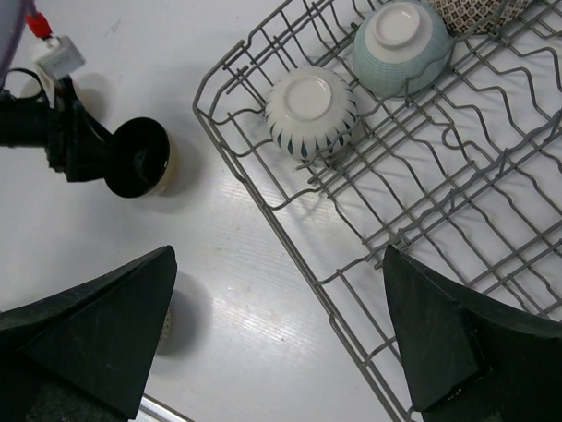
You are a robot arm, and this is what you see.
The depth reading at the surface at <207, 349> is 0.468 m.
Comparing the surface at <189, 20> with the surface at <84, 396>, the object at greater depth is the surface at <189, 20>.
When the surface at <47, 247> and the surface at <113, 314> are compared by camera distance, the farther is the surface at <47, 247>.
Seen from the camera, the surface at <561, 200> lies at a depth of 0.351 m.
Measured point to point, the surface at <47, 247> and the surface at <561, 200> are 0.718 m apart.
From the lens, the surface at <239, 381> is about 0.445 m away.
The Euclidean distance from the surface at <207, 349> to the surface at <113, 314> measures 0.401 m.
